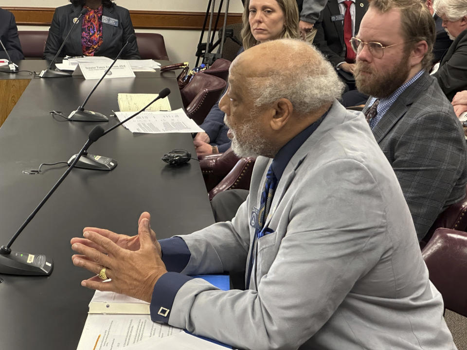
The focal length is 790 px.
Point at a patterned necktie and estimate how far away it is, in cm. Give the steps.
Pixel: (261, 217)
Edge pixels: (246, 288), (271, 163)
Span in the image = sqrt((271 - 246)^2 + (288 - 163)^2) = 127 px
Real span ≈ 28.0 cm
Distance from the camera = focal length * real span / span in the image = 790 * 28.0 / 127 = 174.2 cm
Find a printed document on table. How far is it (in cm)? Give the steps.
Pixel: (159, 122)
Edge pixels: (119, 120), (202, 129)
Span in the image = sqrt((202 - 119)^2 + (129 - 120)^2) = 83 px
Real span ≈ 29.3 cm
Distance from the camera = focal length * real span / span in the image = 790 * 29.3 / 83 = 278.9 cm
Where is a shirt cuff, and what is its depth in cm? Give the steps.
Pixel: (166, 295)
Edge pixels: (153, 321), (176, 272)
Span in the image = sqrt((176 - 153)^2 + (321 - 272)^2) = 54 px
Real span ≈ 11.2 cm
Distance from the camera = focal length * real span / span in the image = 790 * 11.2 / 54 = 163.9 cm
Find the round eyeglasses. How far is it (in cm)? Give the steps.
Pixel: (371, 46)
Edge pixels: (350, 44), (407, 42)
Span in the image = sqrt((407 - 350)^2 + (44 - 42)^2) = 57 px
Real span ≈ 16.7 cm
Distance from the camera = focal length * real span / span in the image = 790 * 16.7 / 57 = 231.5 cm
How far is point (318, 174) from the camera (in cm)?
158.7
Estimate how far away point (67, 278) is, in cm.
175.3
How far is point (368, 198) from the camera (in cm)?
156.0
